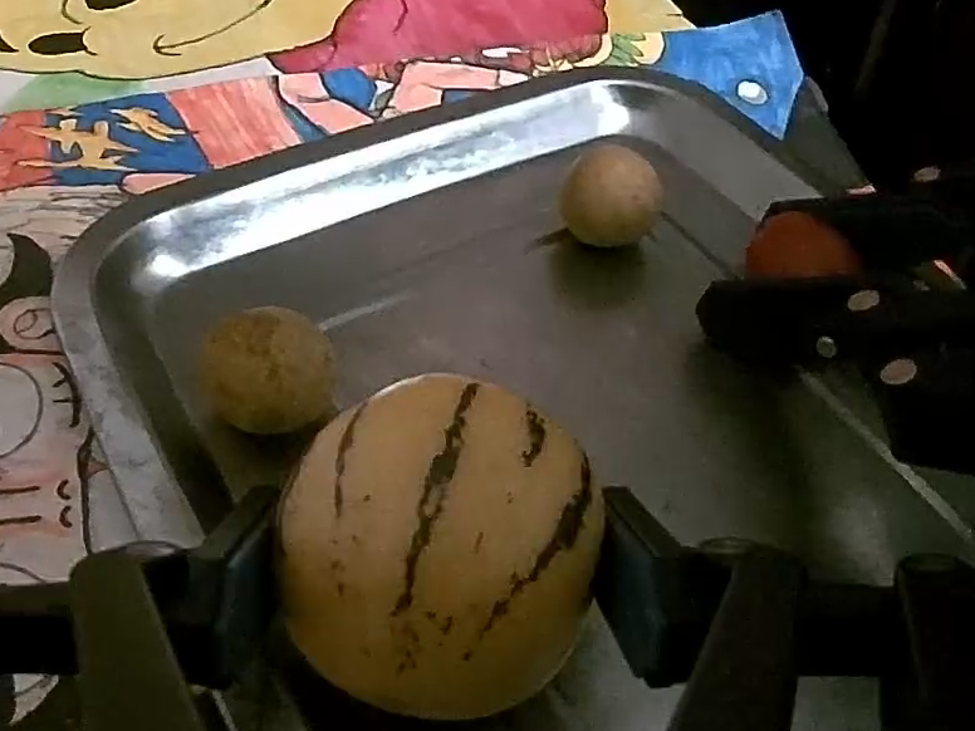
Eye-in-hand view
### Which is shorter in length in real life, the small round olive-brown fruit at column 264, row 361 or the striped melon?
The small round olive-brown fruit.

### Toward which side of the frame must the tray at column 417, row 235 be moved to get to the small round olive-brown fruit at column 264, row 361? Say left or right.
Left.

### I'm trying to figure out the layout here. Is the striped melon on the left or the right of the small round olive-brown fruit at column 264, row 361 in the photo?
Right.

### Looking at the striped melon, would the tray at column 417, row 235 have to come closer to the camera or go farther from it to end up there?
Closer.

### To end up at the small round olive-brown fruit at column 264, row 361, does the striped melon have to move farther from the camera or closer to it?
Farther.

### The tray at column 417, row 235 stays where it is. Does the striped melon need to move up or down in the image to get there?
Up.

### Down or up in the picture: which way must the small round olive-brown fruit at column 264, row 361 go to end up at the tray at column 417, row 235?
Up.

